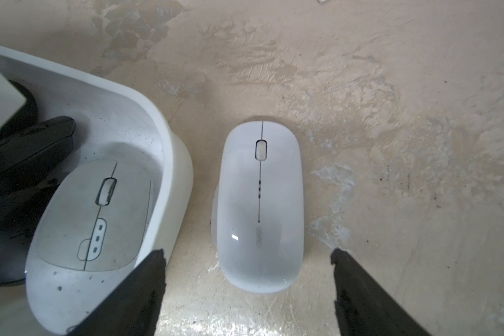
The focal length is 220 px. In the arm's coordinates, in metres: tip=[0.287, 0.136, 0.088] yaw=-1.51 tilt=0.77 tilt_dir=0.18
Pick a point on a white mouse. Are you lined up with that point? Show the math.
White mouse: at (261, 203)
Where the gripper would land, going straight down: (258, 249)
Gap right in the image ≈ 0.003 m
Gap up in the image ≈ 0.026 m
Image right, in the arm's axes = (cos(yaw), sin(yaw)) = (cos(-1.51), sin(-1.51)) = (0.061, -0.998)
Image up, in the arm's axes = (-sin(yaw), cos(yaw)) = (0.998, 0.061)
Move = gap right × image right + gap up × image up = 0.003 × (0.061, -0.998) + 0.026 × (0.998, 0.061) = (0.026, -0.001) m
Target = tip + move = (0.287, 0.136) + (0.026, -0.001) = (0.313, 0.135) m
Distance to move = √(0.026² + (-0.001)²) = 0.026 m
Lined up (within 0.02 m)? 0.026 ≥ 0.02, so no
